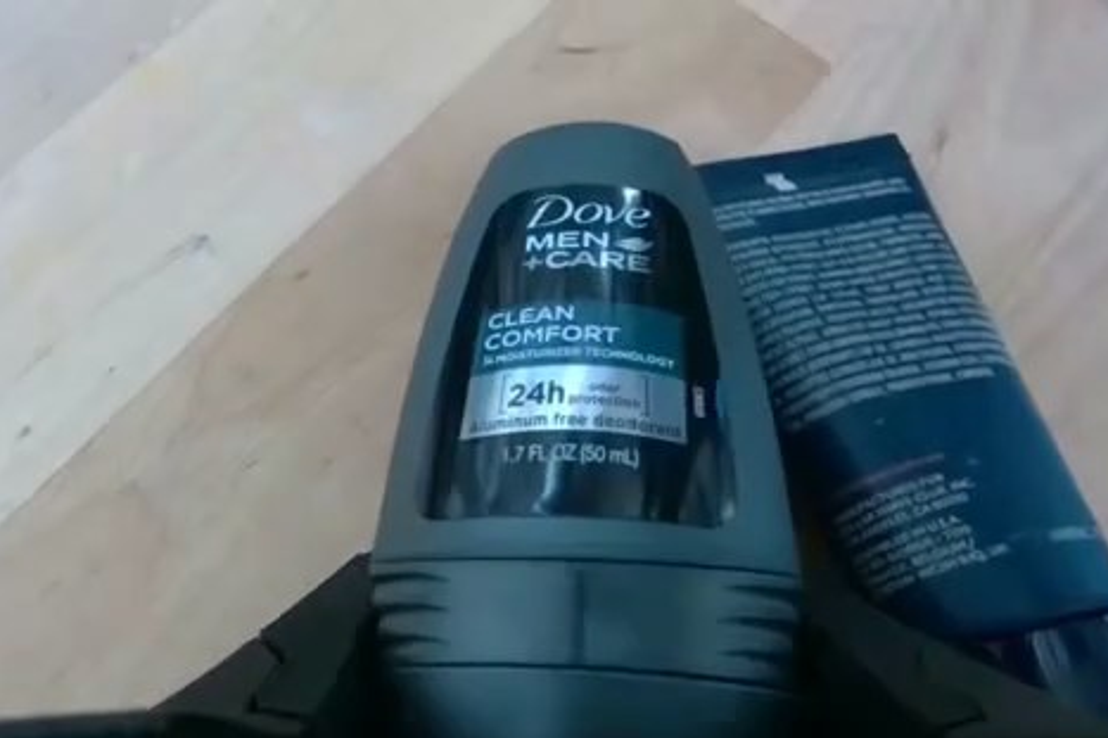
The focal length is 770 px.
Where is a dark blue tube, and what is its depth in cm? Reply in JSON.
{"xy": [924, 461], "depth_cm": 9.2}
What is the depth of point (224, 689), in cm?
6.5
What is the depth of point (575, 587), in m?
0.074
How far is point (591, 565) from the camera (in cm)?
7.5
